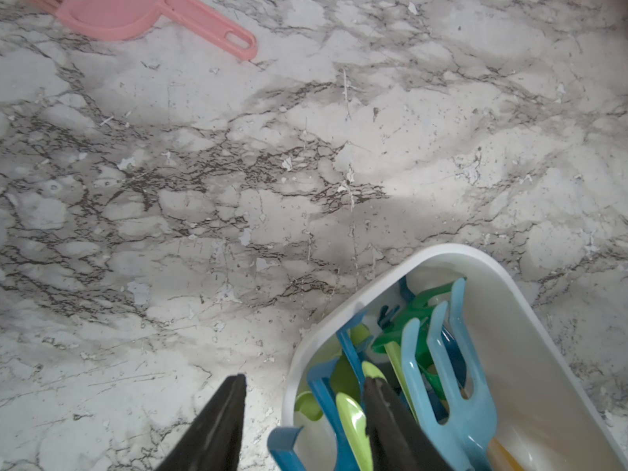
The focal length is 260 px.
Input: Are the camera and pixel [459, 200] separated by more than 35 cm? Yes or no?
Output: No.
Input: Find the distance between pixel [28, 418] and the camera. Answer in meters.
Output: 0.155 m.
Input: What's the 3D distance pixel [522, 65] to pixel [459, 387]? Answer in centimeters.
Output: Close to 31.4 cm.
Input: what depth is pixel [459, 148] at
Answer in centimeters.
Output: Estimated at 25.9 cm.
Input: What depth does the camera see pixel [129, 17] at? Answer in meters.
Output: Around 0.199 m.
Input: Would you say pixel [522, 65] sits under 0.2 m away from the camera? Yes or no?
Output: No.
